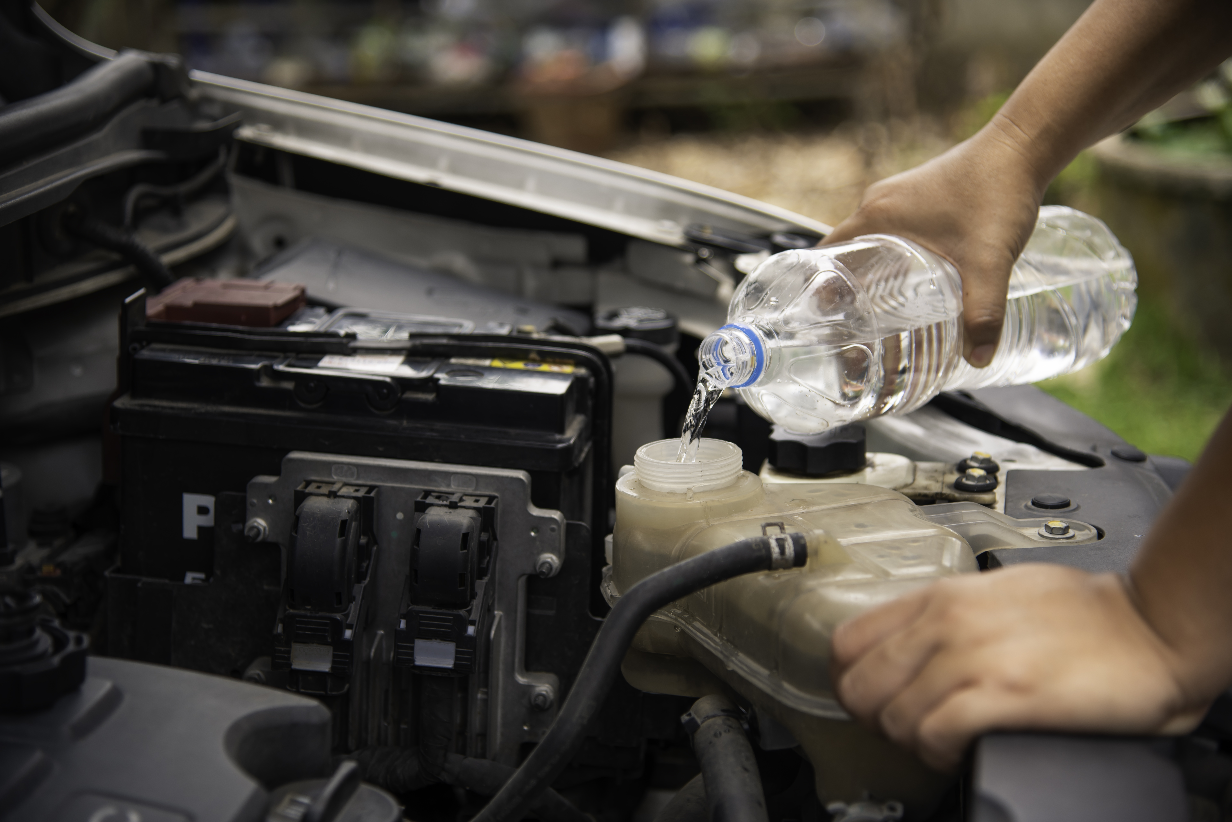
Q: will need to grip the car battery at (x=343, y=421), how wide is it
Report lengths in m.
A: About 0.246 m, judging by the image.
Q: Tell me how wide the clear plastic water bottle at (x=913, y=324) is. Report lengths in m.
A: Probably around 0.092 m.
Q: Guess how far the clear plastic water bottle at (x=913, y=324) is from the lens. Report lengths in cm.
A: The camera is 91.3 cm from the clear plastic water bottle at (x=913, y=324).
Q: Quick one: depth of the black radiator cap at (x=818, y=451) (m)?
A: The camera is 0.823 m from the black radiator cap at (x=818, y=451).
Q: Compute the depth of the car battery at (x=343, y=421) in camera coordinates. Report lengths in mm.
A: Around 799 mm.
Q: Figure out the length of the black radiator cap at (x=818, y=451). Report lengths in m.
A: 0.047 m end to end.
